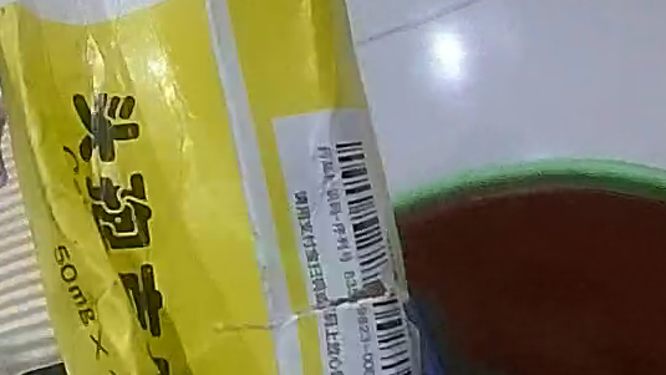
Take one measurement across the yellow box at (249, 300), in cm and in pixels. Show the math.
Real size ≈ 4.2 cm
Endpoints: (58, 351), (402, 260)
Size in pixels = sqrt((402 - 58)^2 + (351 - 260)^2) = 356 px
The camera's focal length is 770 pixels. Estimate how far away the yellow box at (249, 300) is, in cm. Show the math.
Depth = focal length * real size / size in pixels = 770 * 4.2 / 356 = 9.1 cm
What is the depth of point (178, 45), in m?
0.088
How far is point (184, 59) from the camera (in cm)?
8.8
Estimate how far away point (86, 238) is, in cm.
8.4
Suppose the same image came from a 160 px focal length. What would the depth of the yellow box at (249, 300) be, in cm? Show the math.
Depth = focal length * real size / size in pixels = 160 * 4.2 / 356 = 1.9 cm
